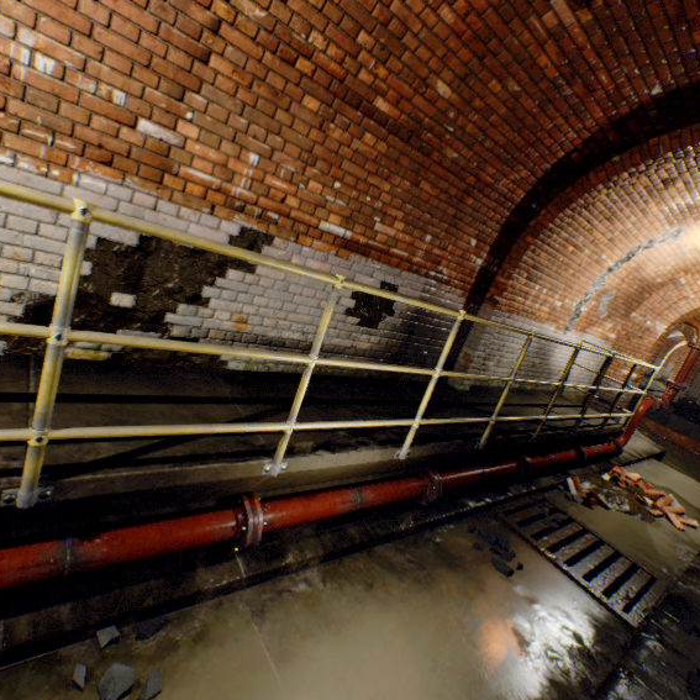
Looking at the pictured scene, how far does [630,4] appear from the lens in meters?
2.79

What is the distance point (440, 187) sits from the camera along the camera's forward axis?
412cm

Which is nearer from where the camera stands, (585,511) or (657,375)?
(585,511)

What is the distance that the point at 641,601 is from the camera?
415 centimetres

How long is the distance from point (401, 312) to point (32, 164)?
11.7ft

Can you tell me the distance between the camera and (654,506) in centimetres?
683

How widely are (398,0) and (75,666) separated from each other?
14.5 ft

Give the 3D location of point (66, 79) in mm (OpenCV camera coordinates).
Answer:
(-1653, -1578, 2236)

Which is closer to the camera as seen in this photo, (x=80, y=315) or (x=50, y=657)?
(x=50, y=657)

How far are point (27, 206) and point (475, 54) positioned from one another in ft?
11.3

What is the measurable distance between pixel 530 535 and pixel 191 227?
481 cm

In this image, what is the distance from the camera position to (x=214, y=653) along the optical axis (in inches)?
92.2

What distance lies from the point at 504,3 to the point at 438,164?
4.39 ft

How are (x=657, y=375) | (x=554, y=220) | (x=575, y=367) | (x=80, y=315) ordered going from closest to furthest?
1. (x=80, y=315)
2. (x=554, y=220)
3. (x=575, y=367)
4. (x=657, y=375)

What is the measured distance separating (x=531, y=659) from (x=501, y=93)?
466 centimetres

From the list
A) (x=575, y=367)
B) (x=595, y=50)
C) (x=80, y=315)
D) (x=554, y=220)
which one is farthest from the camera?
(x=575, y=367)

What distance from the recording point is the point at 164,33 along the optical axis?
234 cm

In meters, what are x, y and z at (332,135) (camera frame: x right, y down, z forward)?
(-0.14, -1.80, 3.23)

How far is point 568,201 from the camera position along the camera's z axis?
4.87 m

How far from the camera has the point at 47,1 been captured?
2.04m

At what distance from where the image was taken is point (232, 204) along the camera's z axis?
3.08 metres

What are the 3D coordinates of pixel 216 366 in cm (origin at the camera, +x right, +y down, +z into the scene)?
(-122, 14, 361)

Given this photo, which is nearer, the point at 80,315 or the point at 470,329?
the point at 80,315
